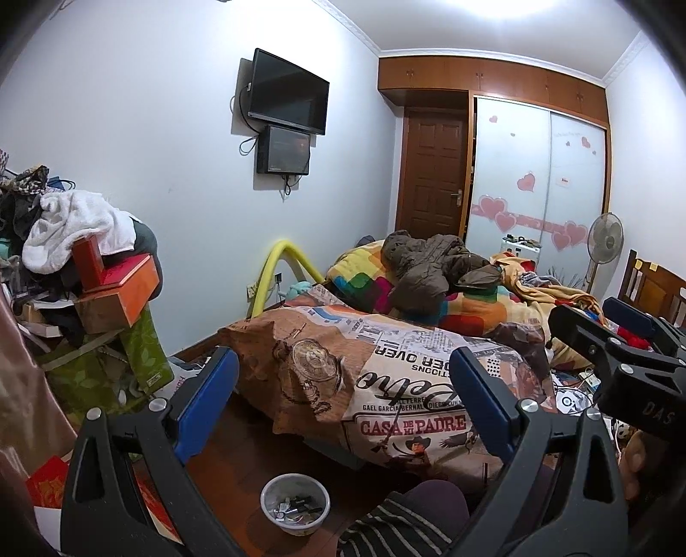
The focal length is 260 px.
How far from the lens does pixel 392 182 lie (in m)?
3.21

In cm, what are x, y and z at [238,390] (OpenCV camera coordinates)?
(-35.4, 38.2, 77.2)

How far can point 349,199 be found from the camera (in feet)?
7.78

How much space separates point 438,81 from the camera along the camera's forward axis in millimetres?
2003

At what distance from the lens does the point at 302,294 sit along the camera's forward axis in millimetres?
1050

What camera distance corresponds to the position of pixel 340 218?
2315 mm

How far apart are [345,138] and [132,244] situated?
1.97 metres

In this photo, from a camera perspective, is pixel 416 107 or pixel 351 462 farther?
pixel 416 107

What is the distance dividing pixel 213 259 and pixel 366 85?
2206 mm

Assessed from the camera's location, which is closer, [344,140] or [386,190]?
[344,140]

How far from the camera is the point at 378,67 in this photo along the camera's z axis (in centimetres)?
223.3

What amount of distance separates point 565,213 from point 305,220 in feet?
7.84

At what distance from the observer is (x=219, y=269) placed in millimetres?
1323

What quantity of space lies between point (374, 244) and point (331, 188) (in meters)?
0.93

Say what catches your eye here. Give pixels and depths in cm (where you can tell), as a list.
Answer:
- fan (605, 240)
- small white bin (296, 504)
- striped sleeve (386, 527)
- brown jacket (429, 266): 92.7 cm
- printed quilt (386, 377): 62.1 cm

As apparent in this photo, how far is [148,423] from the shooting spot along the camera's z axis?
0.06 metres

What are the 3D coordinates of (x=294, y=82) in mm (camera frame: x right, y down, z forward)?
(-304, -1192, 1273)

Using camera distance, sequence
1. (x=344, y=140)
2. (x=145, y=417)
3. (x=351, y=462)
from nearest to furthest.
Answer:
(x=145, y=417) < (x=351, y=462) < (x=344, y=140)
